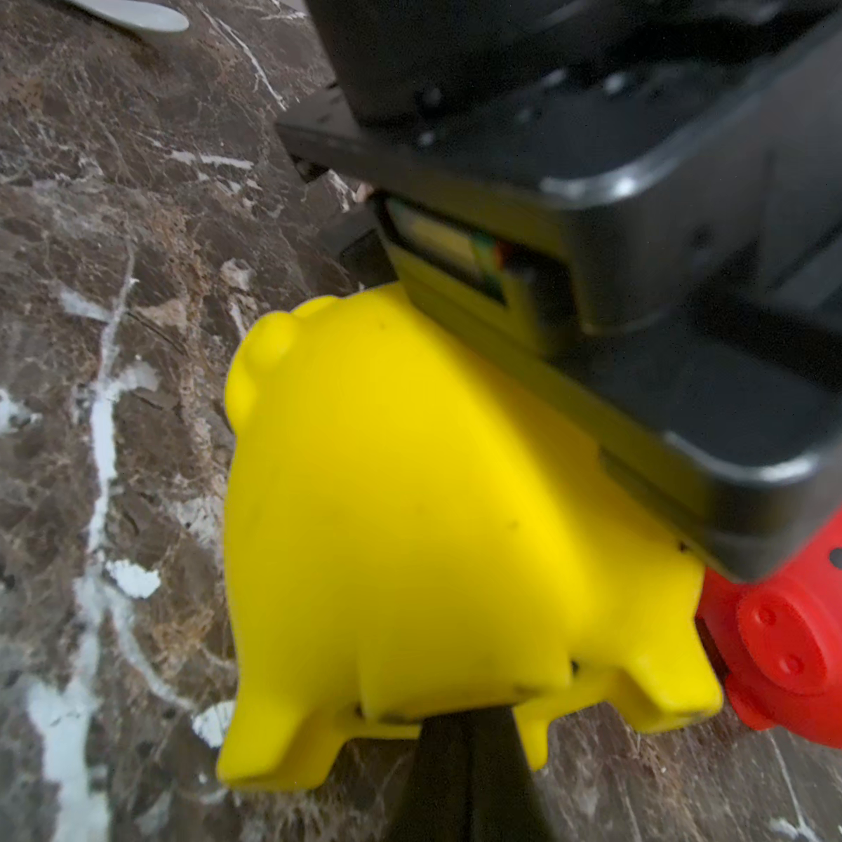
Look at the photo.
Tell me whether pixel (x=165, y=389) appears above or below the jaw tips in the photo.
above
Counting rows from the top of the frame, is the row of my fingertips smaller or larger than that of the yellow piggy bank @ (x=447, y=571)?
larger
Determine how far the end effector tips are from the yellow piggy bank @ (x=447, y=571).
4.0 centimetres
